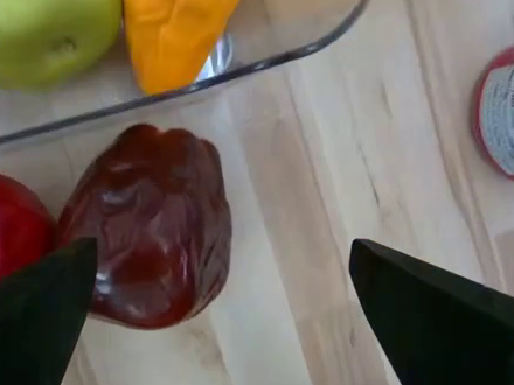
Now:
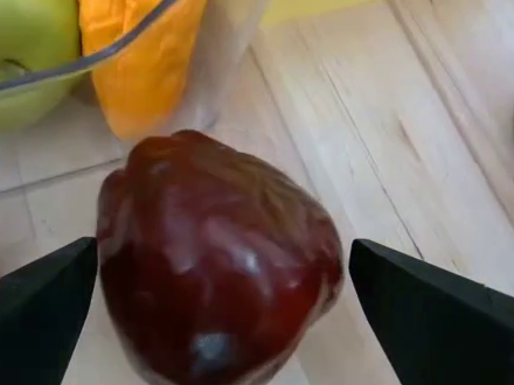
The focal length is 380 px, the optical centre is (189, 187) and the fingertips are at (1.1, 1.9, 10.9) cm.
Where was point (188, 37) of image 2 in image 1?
[222, 23]
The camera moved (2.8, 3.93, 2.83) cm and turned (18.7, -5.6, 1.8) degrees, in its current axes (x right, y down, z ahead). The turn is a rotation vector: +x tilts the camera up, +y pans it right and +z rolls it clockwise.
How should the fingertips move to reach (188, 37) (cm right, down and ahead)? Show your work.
Match in image 1: (222, 23)
Lens distortion: small
Corrected for the turn = (222, 23) rotated by (-18.7, 5.6, -1.8) degrees = (253, 154)
Disparity in y = 154 - 37 = 117 px
Pixels from centre = 154 - 187 = -33 px
Depth = (focal length * move down - pixels from centre * move ahead) / disparity = (380 * 3.93 - (-33) * 2.83) / 117 = (1493.4 - (-93.39)) / 117 = 1586.79 / 117 = 13.6 cm
Right of the camera = (x - centre x) * depth / focal length = (188 - 189) * 13.6 / 380 = 0.0 cm
Down from the camera = (y - centre y) * depth / focal length = (37 - 187) * 13.6 / 380 = -5.4 cm
From the fingertips = (right, down, depth) - fingertips = (0.0, -5.4, 13.6) - (1.1, 1.9, 10.9) = (-1.1, -7.3, 2.7) cm
Between the fingers? no
